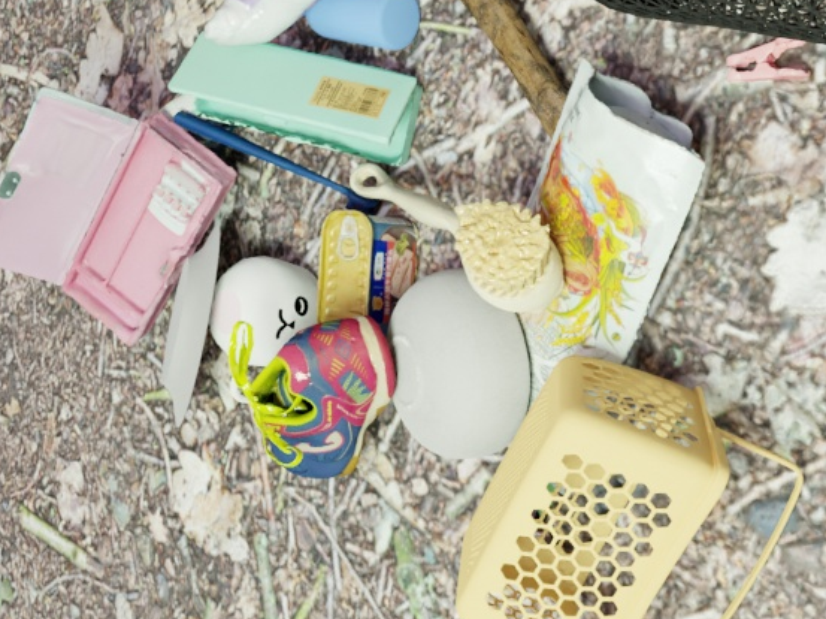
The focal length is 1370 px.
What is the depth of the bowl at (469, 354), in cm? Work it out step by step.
Edges: (458, 269), (458, 461)
Real size across the line of sight ~ 13.5 cm
Apparent size = 461 - 269 = 192 px
Depth = focal length * real size / apparent size = 1370 * 13.5 / 192 = 96.3 cm
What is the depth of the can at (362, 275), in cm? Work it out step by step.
Edges: (381, 217), (382, 327)
Real size across the line of sight ~ 8.4 cm
Apparent size = sqrt((382 - 381)**2 + (327 - 217)**2) = 110 px
Depth = focal length * real size / apparent size = 1370 * 8.4 / 110 = 104.6 cm
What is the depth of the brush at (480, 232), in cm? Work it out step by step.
Edges: (365, 164), (542, 312)
Real size across the line of sight ~ 16.2 cm
Apparent size = sqrt((542 - 365)**2 + (312 - 164)**2) = 231 px
Depth = focal length * real size / apparent size = 1370 * 16.2 / 231 = 96.1 cm
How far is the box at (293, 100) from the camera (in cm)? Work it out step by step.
Edges: (176, 68), (415, 127)
Real size across the line of sight ~ 19.0 cm
Apparent size = sqrt((415 - 176)**2 + (127 - 68)**2) = 246 px
Depth = focal length * real size / apparent size = 1370 * 19.0 / 246 = 105.8 cm
